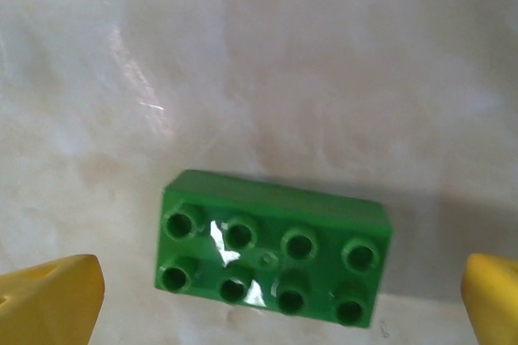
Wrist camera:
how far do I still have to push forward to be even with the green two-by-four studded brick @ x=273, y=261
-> 7 mm.
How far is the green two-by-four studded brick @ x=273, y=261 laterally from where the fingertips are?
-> Left by 3 mm.
